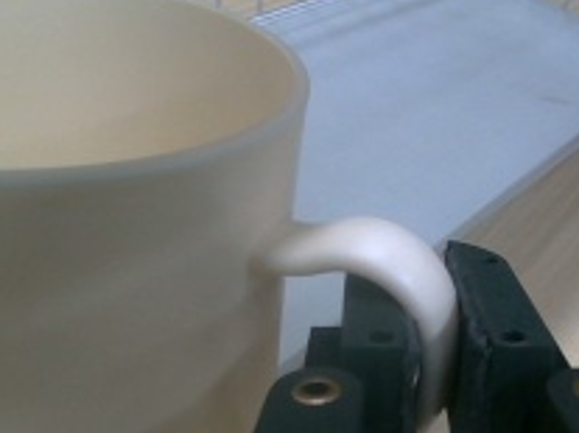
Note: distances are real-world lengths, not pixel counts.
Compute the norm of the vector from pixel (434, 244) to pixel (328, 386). 142 mm.
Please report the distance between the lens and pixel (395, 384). 76 mm.
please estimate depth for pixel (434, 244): 206 mm.
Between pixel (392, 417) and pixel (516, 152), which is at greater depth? Pixel (516, 152).
